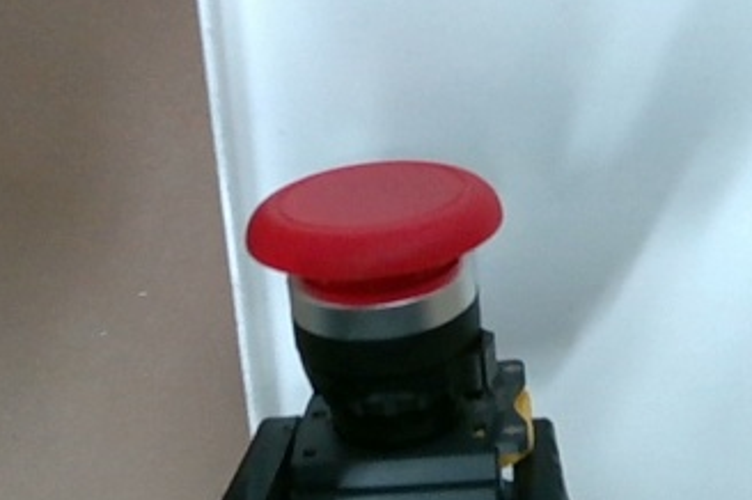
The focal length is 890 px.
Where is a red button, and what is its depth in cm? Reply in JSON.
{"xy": [379, 230], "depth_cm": 13.8}
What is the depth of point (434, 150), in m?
0.259
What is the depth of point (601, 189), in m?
0.261
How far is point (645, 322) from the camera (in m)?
0.274
